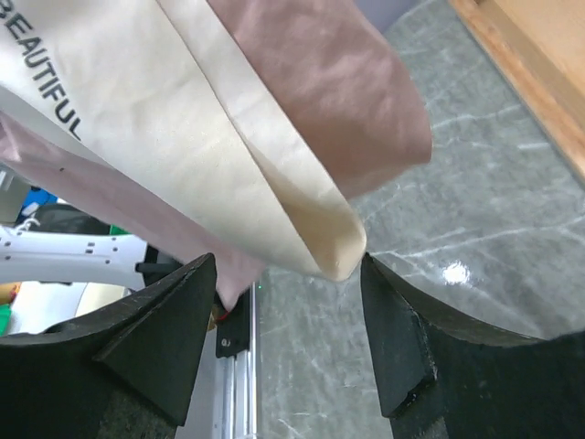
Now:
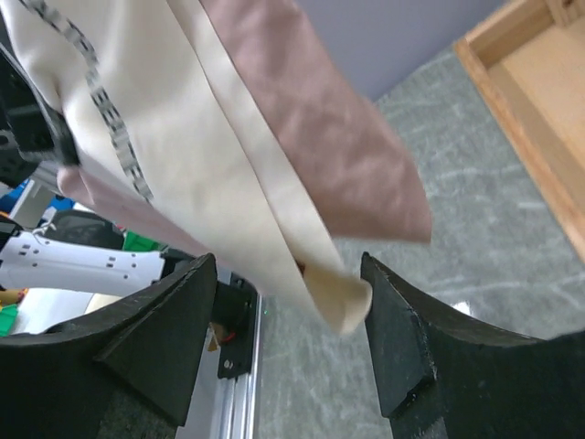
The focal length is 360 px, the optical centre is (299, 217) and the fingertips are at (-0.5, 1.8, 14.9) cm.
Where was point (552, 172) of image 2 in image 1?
[557, 102]
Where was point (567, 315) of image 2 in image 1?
[578, 257]
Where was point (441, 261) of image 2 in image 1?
[440, 214]
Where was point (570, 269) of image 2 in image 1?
[579, 208]
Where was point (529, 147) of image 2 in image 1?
[530, 79]
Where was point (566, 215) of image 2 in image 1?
[574, 146]
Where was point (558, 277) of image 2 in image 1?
[566, 218]
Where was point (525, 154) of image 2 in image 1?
[525, 87]
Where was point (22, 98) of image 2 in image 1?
out of view
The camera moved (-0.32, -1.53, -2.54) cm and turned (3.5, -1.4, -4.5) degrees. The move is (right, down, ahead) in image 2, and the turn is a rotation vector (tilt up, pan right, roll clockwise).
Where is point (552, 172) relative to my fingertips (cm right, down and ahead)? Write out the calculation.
Same point in image 1: (557, 102)
Lens distortion: small
Without the rotation = (557, 102) rotated by (-3.5, 1.4, 4.5) degrees = (574, 145)
Parallax in y = 145 - 172 = -27 px
Pixels from centre = 145 - 217 = -72 px
Depth = (focal length * move down - pixels from centre * move ahead) / parallax = (360 * (-1.53) - (-72) * (-2.54)) / (-27) = (-550.8 - 182.88) / (-27) = -733.68 / (-27) = 27.2 cm
Right of the camera ~ 19.4 cm
Down from the camera ~ -3.4 cm
Offset = (right, down, depth) - fingertips = (19.4, -3.4, 27.2) - (-0.5, 1.8, 14.9) = (19.9, -5.2, 12.3) cm
Between the fingers? no
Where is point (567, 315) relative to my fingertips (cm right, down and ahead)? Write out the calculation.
Same point in image 1: (578, 257)
Lens distortion: small
Without the rotation = (578, 257) rotated by (-3.5, 1.4, 4.5) degrees = (590, 303)
Parallax in x = 590 - 567 = 23 px
Pixels from centre = 590 - 299 = 291 px
Depth = (focal length * move right - pixels from centre * move ahead) / parallax = (360 * (-0.32) - 291 * (-2.54)) / 23 = (-115.2 - (-739.14)) / 23 = 623.94 / 23 = 27.1 cm
Right of the camera ~ 20.4 cm
Down from the camera ~ 7.6 cm
Offset = (right, down, depth) - fingertips = (20.4, 7.6, 27.1) - (-0.5, 1.8, 14.9) = (20.9, 5.8, 12.2) cm
Between the fingers? no
